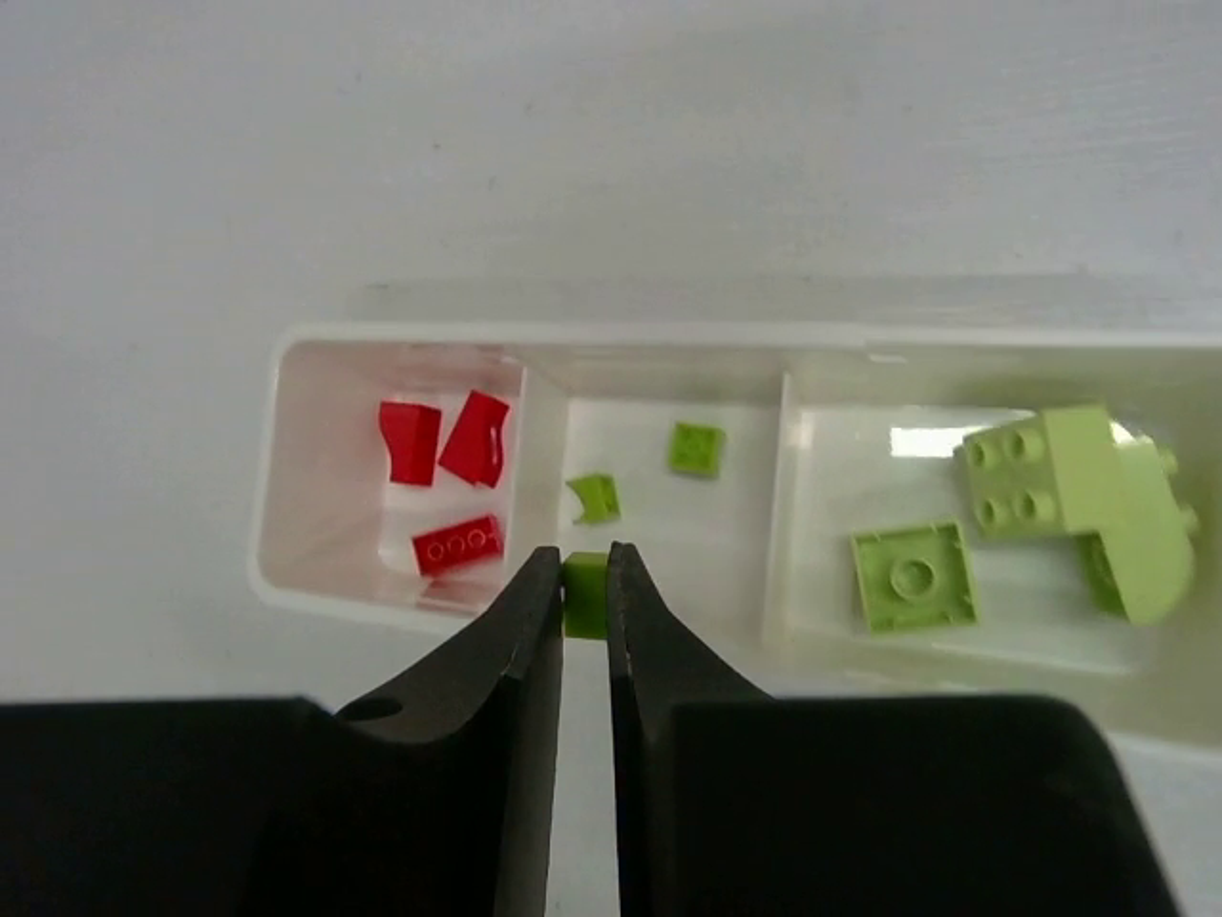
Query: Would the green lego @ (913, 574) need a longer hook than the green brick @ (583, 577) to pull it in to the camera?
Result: Yes
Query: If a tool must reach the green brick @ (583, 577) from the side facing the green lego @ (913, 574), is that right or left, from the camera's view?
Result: Right
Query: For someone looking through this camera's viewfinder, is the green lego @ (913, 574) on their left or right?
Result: Right
